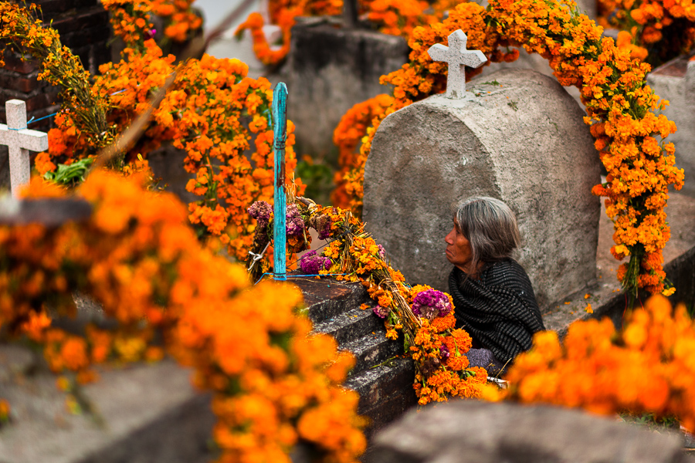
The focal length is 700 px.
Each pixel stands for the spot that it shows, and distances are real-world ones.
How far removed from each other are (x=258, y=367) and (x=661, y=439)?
30.0 inches

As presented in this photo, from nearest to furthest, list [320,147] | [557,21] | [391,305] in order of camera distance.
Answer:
[391,305], [557,21], [320,147]

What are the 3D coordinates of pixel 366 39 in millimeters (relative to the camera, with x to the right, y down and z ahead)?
(205, -2075, 7562)

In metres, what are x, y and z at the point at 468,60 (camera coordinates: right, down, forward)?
(0.65, -0.92, 3.77)

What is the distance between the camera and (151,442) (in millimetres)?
1274

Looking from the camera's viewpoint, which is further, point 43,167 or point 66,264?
point 43,167

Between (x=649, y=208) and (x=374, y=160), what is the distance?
5.05 feet

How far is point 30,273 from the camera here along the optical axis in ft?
4.29

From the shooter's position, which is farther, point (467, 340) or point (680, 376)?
point (467, 340)

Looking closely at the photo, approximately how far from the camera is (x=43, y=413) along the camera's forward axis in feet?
4.24

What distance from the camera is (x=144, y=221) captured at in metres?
1.27

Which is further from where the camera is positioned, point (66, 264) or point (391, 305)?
point (391, 305)

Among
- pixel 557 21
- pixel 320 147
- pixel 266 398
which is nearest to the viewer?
pixel 266 398

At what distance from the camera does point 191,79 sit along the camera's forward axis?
165 inches

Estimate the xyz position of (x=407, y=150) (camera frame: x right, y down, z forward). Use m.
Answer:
(0.33, -0.44, 3.84)

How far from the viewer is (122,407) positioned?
129cm

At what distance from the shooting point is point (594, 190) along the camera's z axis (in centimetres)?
393

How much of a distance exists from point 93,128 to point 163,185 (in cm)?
92

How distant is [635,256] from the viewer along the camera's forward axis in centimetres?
396

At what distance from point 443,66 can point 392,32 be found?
3.71 metres

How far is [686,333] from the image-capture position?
4.76 feet

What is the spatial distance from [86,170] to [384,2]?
478 centimetres

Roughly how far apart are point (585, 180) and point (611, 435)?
299 cm
